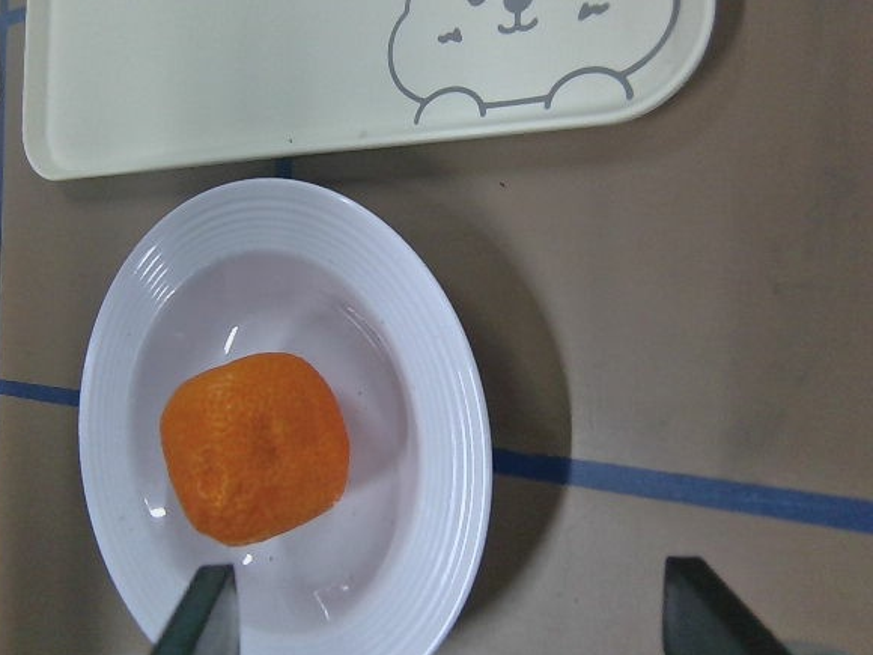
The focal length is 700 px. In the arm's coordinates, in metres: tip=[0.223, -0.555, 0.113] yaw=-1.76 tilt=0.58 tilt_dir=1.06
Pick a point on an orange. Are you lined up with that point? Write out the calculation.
Orange: pixel (252, 429)
Spot straight below the gripper: (587, 506)
Offset right in the picture ~ -0.100 m
Offset up in the picture ~ 0.029 m
Picture right, in the arm's axes = (cos(yaw), sin(yaw)) = (cos(-1.76), sin(-1.76)) = (-0.188, -0.982)
Picture up, in the arm's axes = (-sin(yaw), cos(yaw)) = (0.982, -0.188)
Move = offset right * picture right + offset up * picture up = -0.100 * (-0.188, -0.982) + 0.029 * (0.982, -0.188) = (0.047, 0.093) m
New position = tip + move = (0.223, -0.555) + (0.047, 0.093) = (0.270, -0.462) m
Distance to move = sqrt(0.047**2 + 0.093**2) = 0.104 m
Lined up (within 0.02 m)? 0.104 >= 0.02, so no
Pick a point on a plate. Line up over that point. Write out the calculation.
Plate: pixel (273, 264)
Spot straight below the gripper: (587, 506)
Offset right in the picture ~ -0.123 m
Offset up in the picture ~ 0.096 m
Picture right, in the arm's axes = (cos(yaw), sin(yaw)) = (cos(-1.76), sin(-1.76)) = (-0.188, -0.982)
Picture up, in the arm's axes = (-sin(yaw), cos(yaw)) = (0.982, -0.188)
Move = offset right * picture right + offset up * picture up = -0.123 * (-0.188, -0.982) + 0.096 * (0.982, -0.188) = (0.117, 0.103) m
New position = tip + move = (0.223, -0.555) + (0.117, 0.103) = (0.340, -0.452) m
Distance to move = sqrt(0.117**2 + 0.103**2) = 0.156 m
Already lined up (within 0.02 m)? 0.156 >= 0.02, so no
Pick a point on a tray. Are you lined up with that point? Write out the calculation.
Tray: pixel (166, 63)
Spot straight below the gripper: (587, 506)
Offset right in the picture ~ -0.209 m
Offset up in the picture ~ 0.211 m
Picture right, in the arm's axes = (cos(yaw), sin(yaw)) = (cos(-1.76), sin(-1.76)) = (-0.188, -0.982)
Picture up, in the arm's axes = (-sin(yaw), cos(yaw)) = (0.982, -0.188)
Move = offset right * picture right + offset up * picture up = -0.209 * (-0.188, -0.982) + 0.211 * (0.982, -0.188) = (0.246, 0.166) m
New position = tip + move = (0.223, -0.555) + (0.246, 0.166) = (0.469, -0.389) m
Distance to move = sqrt(0.246**2 + 0.166**2) = 0.297 m
Lined up (within 0.02 m)? 0.297 >= 0.02, so no
